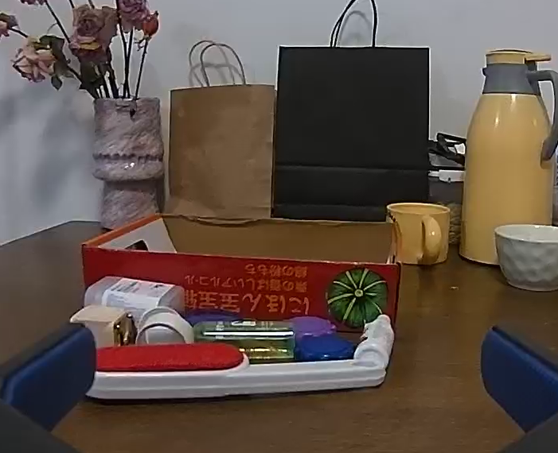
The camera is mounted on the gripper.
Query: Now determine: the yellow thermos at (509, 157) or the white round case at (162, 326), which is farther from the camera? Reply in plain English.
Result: Of the two, the yellow thermos at (509, 157) and the white round case at (162, 326), the farther is the yellow thermos.
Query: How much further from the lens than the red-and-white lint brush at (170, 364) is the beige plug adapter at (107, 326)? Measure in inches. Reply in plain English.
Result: The extra depth of the beige plug adapter at (107, 326) over the red-and-white lint brush at (170, 364) is 2.9 inches.
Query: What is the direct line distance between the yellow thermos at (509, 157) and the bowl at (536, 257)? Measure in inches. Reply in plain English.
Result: Going straight from the yellow thermos at (509, 157) to the bowl at (536, 257) covers 7.0 inches.
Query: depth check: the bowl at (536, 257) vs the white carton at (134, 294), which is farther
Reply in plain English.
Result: Of the two, the bowl at (536, 257) and the white carton at (134, 294), the farther is the bowl.
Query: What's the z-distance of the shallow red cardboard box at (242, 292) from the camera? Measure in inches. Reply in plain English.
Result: The distance from the camera to the shallow red cardboard box at (242, 292) is 22.9 inches.
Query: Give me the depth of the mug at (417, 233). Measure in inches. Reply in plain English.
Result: In camera coordinates, the mug at (417, 233) has a depth of 32.1 inches.
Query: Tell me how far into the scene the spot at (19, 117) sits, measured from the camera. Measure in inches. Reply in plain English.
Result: The distance from the camera to the spot at (19, 117) is 46.2 inches.
